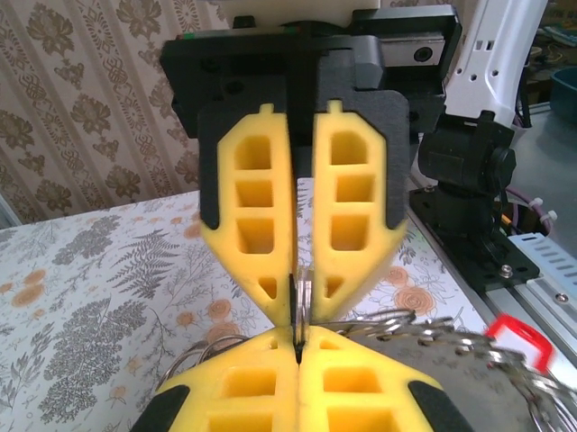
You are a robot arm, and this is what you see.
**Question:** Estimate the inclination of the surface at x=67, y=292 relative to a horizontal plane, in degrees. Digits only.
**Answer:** 0

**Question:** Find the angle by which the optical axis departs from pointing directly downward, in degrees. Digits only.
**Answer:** 57

